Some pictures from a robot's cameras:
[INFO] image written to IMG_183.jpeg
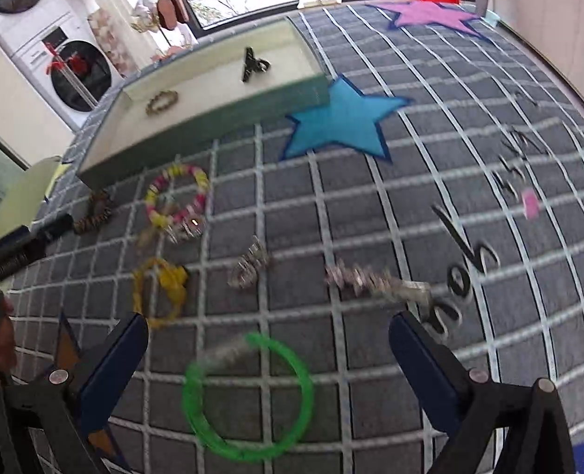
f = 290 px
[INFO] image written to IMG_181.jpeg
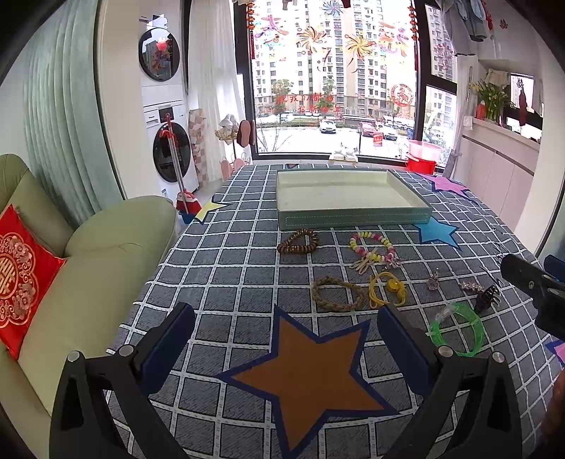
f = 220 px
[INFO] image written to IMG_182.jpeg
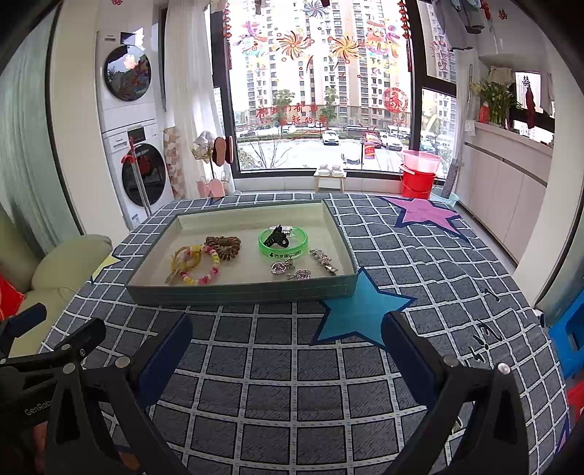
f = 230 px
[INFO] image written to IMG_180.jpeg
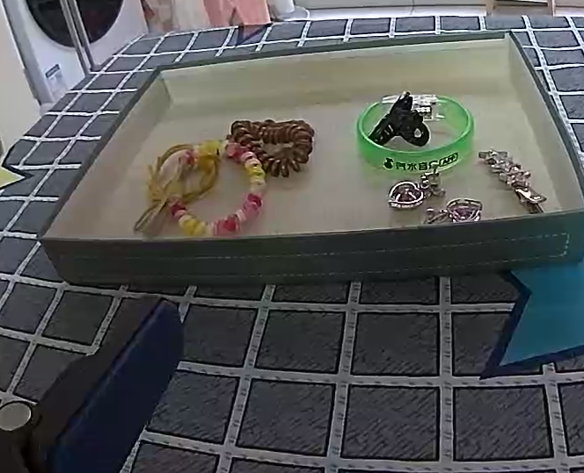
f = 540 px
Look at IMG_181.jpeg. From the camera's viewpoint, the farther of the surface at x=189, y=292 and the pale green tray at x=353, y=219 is the pale green tray at x=353, y=219.
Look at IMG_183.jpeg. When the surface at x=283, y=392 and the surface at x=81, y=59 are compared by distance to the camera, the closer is the surface at x=283, y=392.
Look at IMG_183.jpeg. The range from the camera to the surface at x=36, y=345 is 0.196 meters.
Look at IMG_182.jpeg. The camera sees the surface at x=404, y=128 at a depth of 1.648 meters.
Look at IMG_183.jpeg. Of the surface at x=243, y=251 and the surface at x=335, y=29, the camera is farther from the surface at x=335, y=29.
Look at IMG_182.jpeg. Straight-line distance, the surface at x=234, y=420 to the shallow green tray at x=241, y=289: 0.135 meters.
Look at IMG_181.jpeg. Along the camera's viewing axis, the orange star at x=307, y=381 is 0.163 meters out.
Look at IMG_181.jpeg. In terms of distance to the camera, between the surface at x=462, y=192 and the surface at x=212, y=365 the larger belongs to the surface at x=462, y=192.
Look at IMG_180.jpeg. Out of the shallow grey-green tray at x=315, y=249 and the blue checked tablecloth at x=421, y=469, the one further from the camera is the shallow grey-green tray.
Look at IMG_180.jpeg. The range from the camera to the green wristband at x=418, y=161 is 0.302 meters.
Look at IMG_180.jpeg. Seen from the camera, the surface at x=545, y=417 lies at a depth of 0.188 meters.
